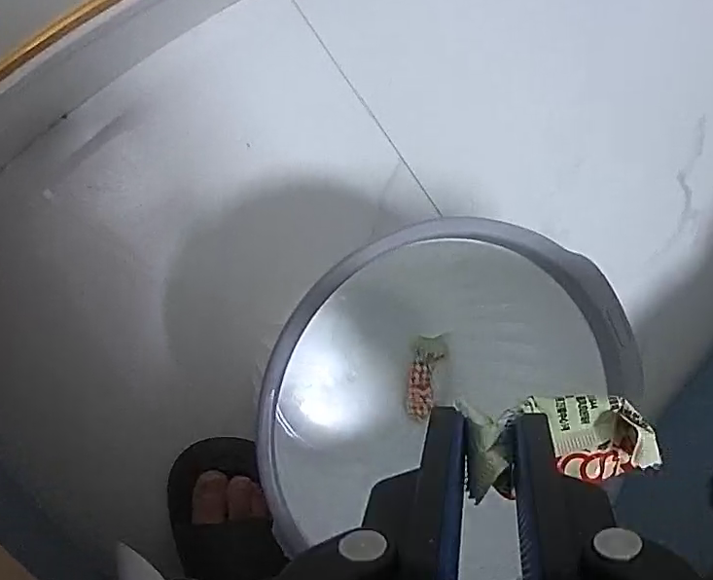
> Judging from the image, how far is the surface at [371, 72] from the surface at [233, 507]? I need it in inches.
About 15 in apart.
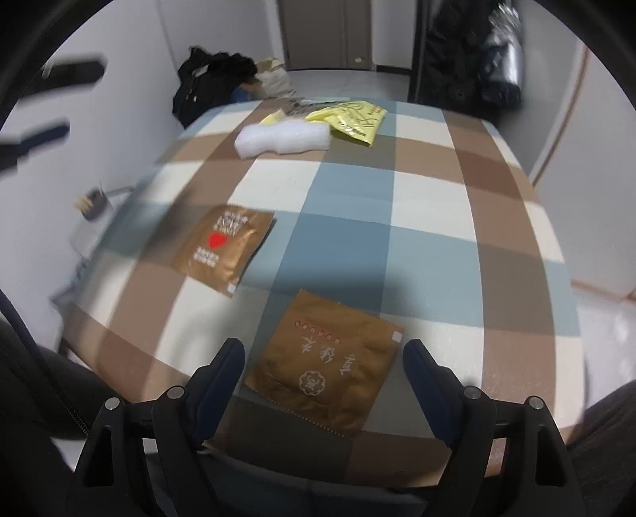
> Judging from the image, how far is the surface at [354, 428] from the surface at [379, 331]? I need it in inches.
About 2 in apart.
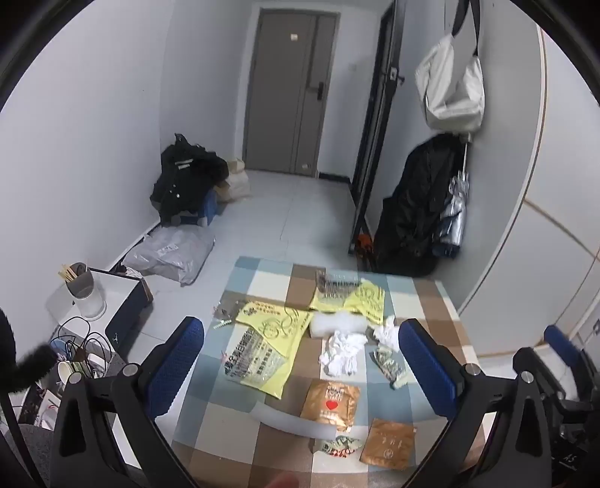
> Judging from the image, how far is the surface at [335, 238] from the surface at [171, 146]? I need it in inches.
About 45 in apart.
